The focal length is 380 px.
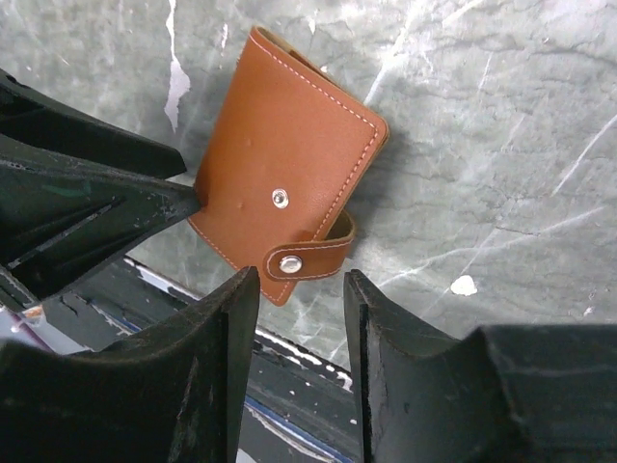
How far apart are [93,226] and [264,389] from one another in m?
0.144

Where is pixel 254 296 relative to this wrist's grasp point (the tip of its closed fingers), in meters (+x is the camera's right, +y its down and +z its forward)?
(-0.018, 0.007, -0.018)

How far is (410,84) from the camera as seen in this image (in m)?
0.145

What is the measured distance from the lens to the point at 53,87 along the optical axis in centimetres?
26.3

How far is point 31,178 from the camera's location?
0.495 ft

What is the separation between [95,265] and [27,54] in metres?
0.200

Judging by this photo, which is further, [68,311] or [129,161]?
[68,311]

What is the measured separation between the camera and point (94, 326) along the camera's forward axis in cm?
32.9

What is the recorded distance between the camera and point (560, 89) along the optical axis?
12.2 cm

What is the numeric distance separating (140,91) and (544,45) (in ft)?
0.669

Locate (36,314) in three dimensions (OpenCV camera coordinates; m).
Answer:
(-0.294, 0.091, 0.394)

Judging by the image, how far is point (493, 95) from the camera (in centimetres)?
13.2

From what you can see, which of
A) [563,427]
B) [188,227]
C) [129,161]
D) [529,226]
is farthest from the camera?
[188,227]

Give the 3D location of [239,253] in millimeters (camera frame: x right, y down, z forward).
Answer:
(-38, 12, 188)

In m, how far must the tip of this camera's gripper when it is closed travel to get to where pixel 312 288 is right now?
0.053

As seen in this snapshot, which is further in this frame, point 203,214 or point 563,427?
point 203,214

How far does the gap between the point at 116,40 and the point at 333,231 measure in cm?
17.3

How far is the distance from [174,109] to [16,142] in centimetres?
8.6

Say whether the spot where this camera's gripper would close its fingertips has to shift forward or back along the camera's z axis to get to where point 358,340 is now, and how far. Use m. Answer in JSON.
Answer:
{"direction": "back", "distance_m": 0.063}

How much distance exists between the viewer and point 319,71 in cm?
15.7

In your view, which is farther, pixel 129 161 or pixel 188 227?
pixel 188 227

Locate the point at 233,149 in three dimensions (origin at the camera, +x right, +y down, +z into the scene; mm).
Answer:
(-37, -36, 173)

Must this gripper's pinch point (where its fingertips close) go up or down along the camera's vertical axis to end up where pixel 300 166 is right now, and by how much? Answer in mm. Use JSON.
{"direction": "up", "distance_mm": 42}

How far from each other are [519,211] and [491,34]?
63 millimetres

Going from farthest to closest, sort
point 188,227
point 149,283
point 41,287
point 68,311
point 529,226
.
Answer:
1. point 68,311
2. point 149,283
3. point 188,227
4. point 41,287
5. point 529,226

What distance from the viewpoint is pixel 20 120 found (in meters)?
0.157

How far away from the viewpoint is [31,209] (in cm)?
15.6
